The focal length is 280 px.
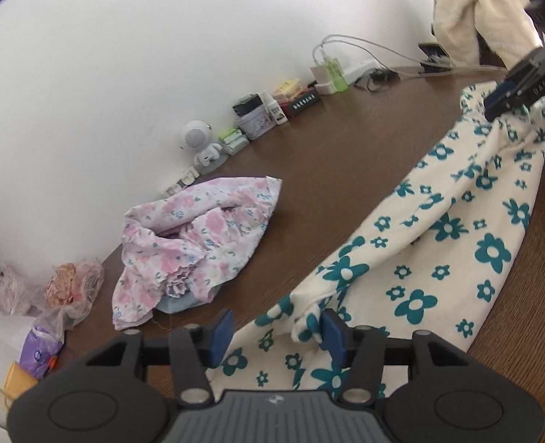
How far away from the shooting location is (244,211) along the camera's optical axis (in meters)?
0.326

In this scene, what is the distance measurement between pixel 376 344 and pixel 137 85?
0.726 meters

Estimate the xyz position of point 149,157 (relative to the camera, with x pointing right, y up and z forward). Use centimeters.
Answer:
(-31.5, 17.0, 64.8)

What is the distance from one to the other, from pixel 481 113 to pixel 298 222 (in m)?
0.284

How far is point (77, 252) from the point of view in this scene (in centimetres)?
62.0

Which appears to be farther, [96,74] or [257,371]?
[96,74]

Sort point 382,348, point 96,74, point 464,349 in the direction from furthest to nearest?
1. point 96,74
2. point 464,349
3. point 382,348

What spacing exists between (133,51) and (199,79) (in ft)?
0.645

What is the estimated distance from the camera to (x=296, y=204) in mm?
350

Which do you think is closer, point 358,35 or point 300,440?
point 300,440

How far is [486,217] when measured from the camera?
0.563 ft

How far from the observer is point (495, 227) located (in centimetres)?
16.1

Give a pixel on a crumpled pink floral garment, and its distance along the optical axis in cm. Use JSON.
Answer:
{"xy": [192, 238], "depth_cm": 31.7}

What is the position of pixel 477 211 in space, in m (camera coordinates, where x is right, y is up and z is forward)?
(0.167, 0.013, 0.180)

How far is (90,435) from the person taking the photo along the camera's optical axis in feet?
0.109

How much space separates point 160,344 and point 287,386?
4.85 inches

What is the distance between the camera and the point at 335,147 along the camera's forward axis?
1.384ft

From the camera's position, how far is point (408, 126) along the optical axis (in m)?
0.363
